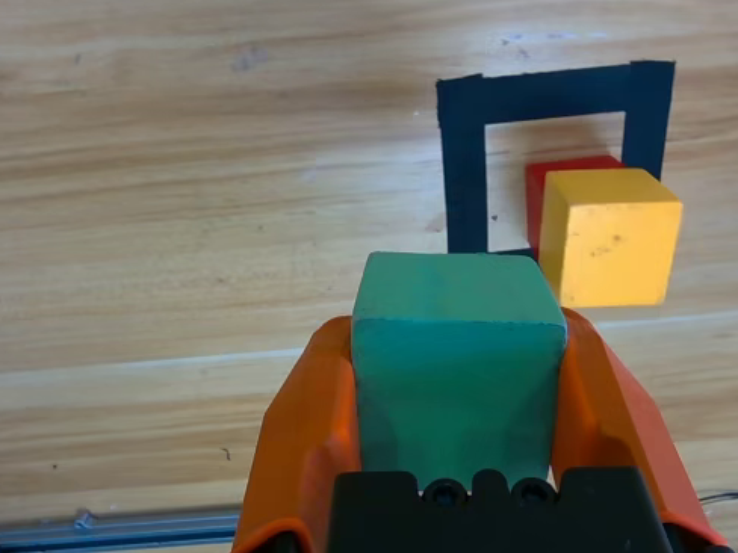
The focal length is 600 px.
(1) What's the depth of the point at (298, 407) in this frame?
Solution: Approx. 10.7 cm
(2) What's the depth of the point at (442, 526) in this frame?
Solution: Approx. 7.1 cm
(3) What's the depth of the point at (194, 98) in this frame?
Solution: Approx. 26.3 cm
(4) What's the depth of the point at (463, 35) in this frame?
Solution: Approx. 24.7 cm
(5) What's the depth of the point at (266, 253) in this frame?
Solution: Approx. 29.5 cm
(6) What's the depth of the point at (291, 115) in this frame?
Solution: Approx. 26.4 cm
